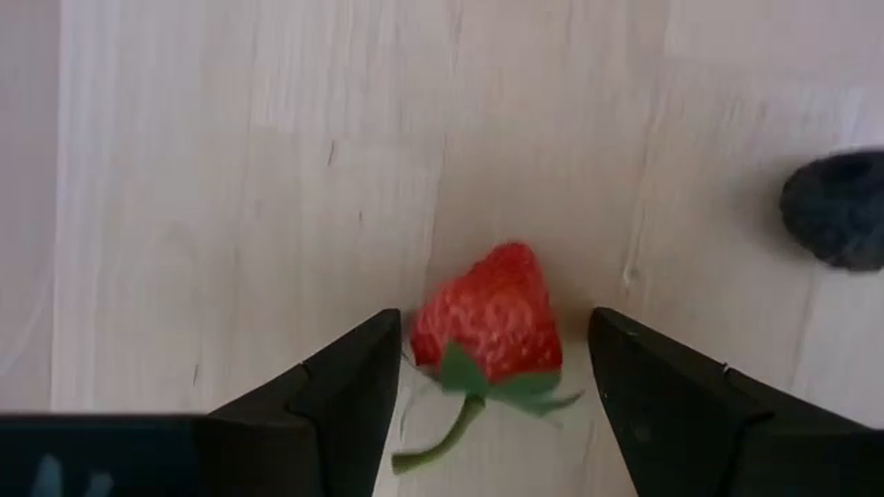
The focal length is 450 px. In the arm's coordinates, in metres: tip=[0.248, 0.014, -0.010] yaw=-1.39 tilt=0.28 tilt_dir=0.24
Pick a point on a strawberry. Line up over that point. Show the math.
Strawberry: pixel (491, 318)
Going straight down, the gripper lands at: (487, 330)
Gap right in the picture ≈ -0.001 m
Gap up in the picture ≈ 0.008 m
Picture right, in the arm's axes = (cos(yaw), sin(yaw)) = (cos(-1.39), sin(-1.39)) = (0.180, -0.984)
Picture up, in the arm's axes = (-sin(yaw), cos(yaw)) = (0.984, 0.180)
Move = gap right · picture right + gap up · picture up = -0.001 · (0.180, -0.984) + 0.008 · (0.984, 0.180) = (0.008, 0.002) m
Target = tip + move = (0.248, 0.014) + (0.008, 0.002) = (0.256, 0.016) m
Distance to move = √(0.008² + 0.002²) = 0.008 m
Lined up before the move (within 0.02 m)? 0.008 < 0.02, so yes
